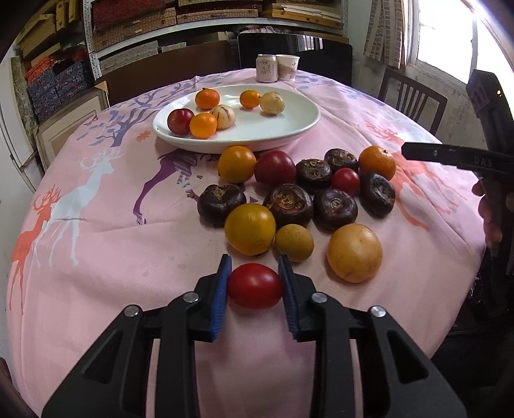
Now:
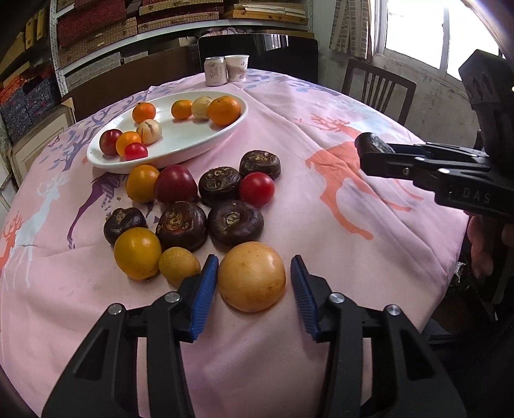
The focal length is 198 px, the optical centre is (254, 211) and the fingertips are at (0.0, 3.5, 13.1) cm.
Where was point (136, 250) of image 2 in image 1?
[260, 224]
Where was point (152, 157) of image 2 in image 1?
[237, 141]
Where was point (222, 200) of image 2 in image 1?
[318, 187]
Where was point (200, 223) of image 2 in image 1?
[310, 205]
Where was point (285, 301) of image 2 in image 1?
[381, 274]
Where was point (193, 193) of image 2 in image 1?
[294, 179]
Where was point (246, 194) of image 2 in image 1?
[340, 184]
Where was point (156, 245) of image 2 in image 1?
[273, 222]
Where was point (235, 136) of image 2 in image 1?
[309, 133]
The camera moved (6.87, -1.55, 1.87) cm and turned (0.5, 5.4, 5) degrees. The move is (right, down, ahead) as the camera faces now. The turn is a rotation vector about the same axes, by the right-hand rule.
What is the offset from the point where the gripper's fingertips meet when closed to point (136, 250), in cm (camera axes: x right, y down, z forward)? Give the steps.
Same point in image 1: (260, 224)
Lens distortion: too large to triangulate
Depth by eye ~ 11.2 cm
Right of the camera ~ -7.7 cm
Down from the camera ~ 2.5 cm
Offset = (right, down, depth) - fingertips = (-7.7, 2.5, 11.2) - (0.0, 3.5, 13.1) = (-7.7, -1.0, -1.9) cm
Between the fingers? no
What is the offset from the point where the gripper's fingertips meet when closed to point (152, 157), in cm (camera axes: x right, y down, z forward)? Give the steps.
Same point in image 1: (237, 141)
Lens distortion: too large to triangulate
Depth by eye ~ 17.0 cm
Right of the camera ~ -9.9 cm
Down from the camera ~ -5.3 cm
Offset = (right, down, depth) - fingertips = (-9.9, -5.3, 17.0) - (0.0, 3.5, 13.1) = (-9.9, -8.8, 3.9) cm
Between the fingers? no
